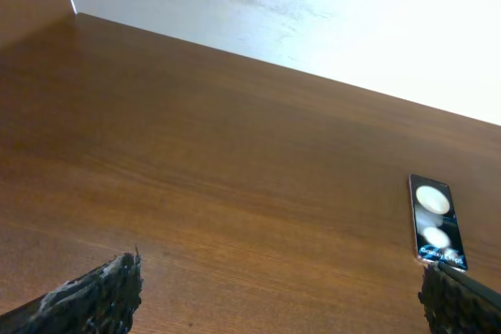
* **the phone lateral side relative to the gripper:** right
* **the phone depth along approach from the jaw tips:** 26.3 centimetres
